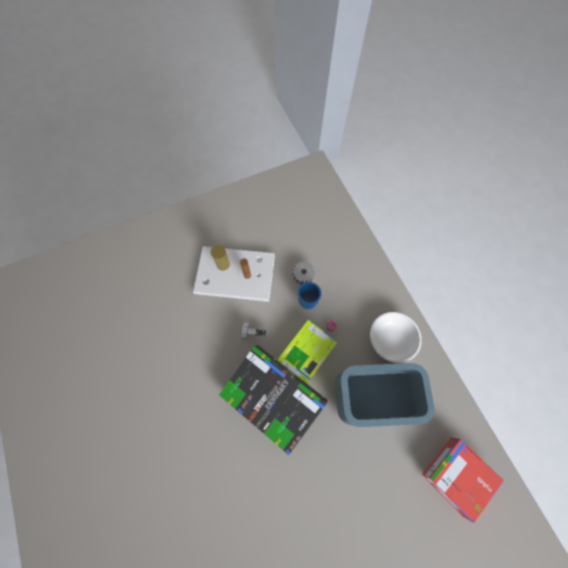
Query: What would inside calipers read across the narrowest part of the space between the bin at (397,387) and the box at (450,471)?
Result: 2.2 in
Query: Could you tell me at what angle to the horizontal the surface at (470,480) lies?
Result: 0 deg
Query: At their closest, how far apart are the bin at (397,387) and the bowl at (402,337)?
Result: 0.2 in
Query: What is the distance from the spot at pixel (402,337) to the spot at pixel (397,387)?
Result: 3.3 in
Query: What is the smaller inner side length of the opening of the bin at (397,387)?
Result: 2.5 in
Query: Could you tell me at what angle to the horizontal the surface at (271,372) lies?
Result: 18 deg
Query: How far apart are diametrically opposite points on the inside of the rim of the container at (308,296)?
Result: 1.3 in
